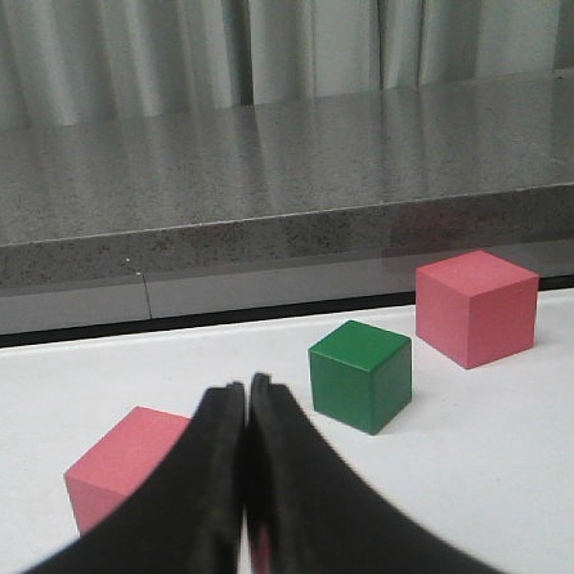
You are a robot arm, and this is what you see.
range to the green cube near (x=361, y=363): 39.1 cm
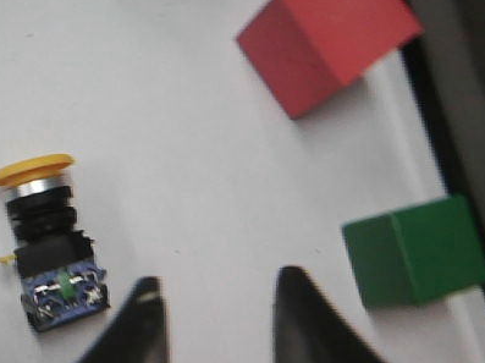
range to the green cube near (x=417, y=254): 29.7 cm
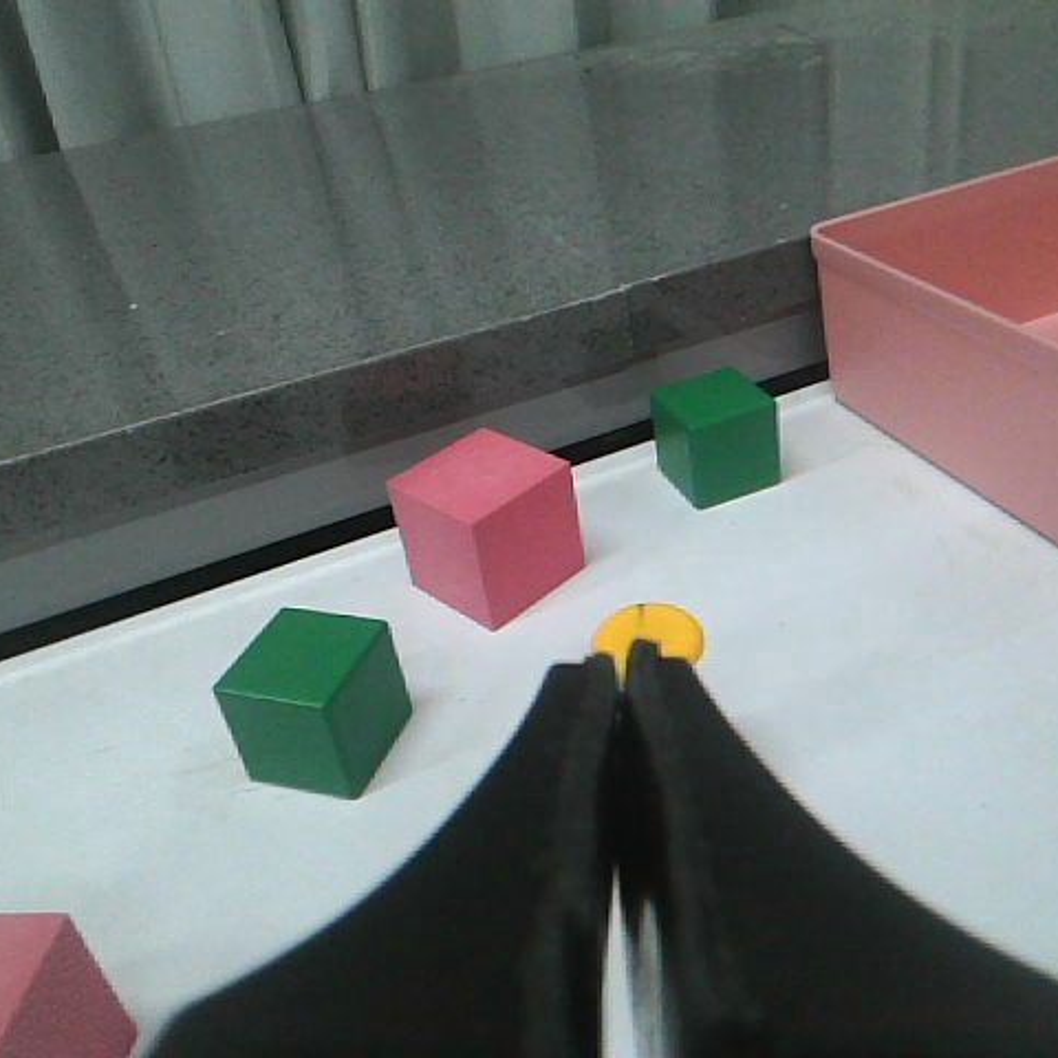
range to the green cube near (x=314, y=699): 38.8 cm
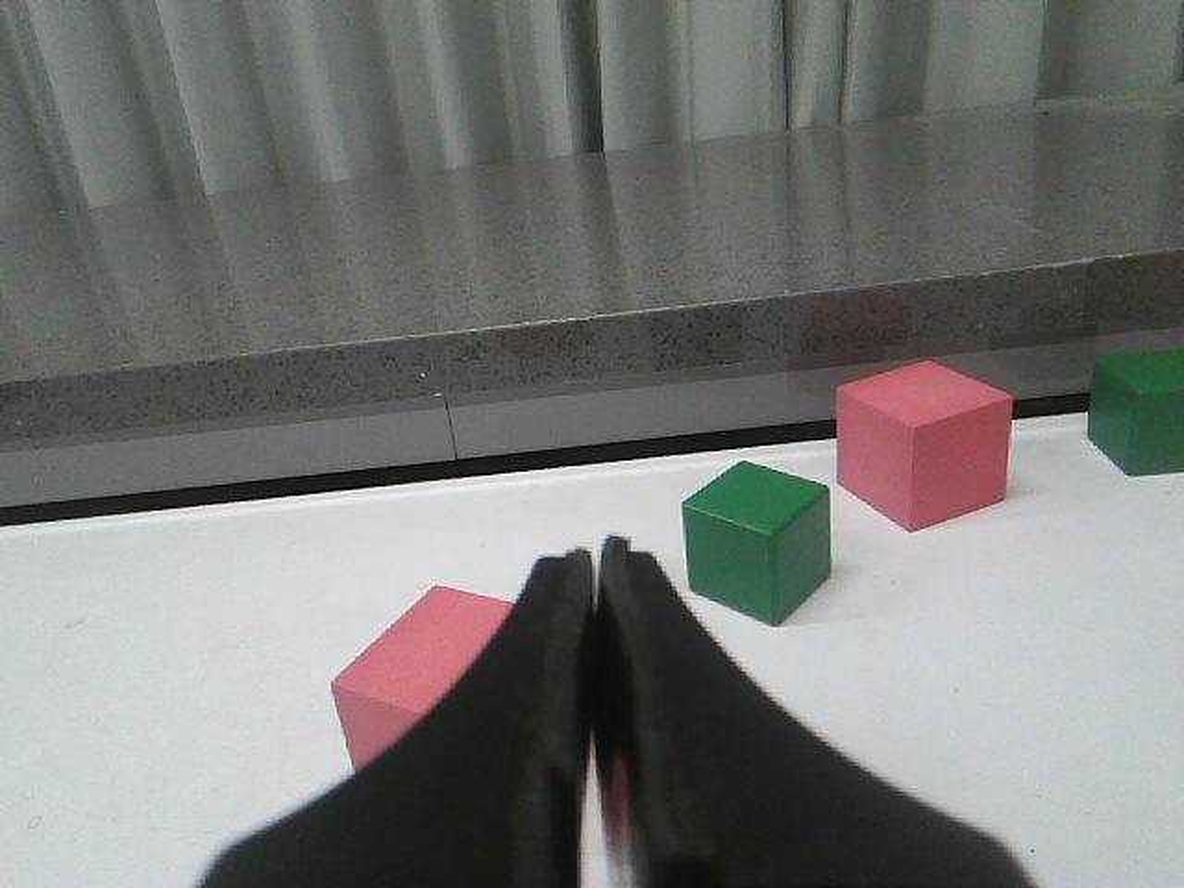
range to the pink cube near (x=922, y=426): 43.4 cm
